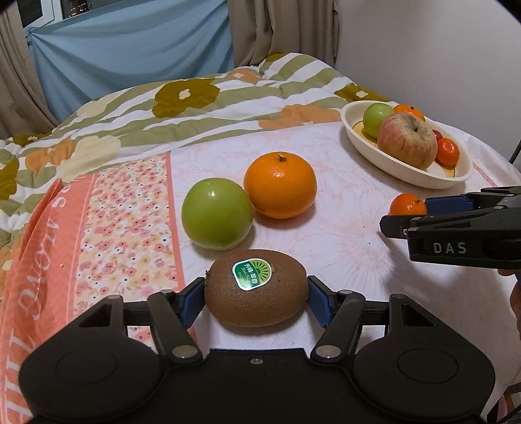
If the robot collected items in top-down order as shown in the photo, which of the apple or the kiwi would be collected later?
Answer:
the kiwi
If a second camera were placed far out along the first camera's view direction, facing back at it, which object would it see as more distant, the kiwi or the orange near (280,185)?
Answer:
the kiwi
Using screen coordinates where y increases downward, is the dy needed to move a cursor from the kiwi to the apple negative or positive?
Answer:
negative
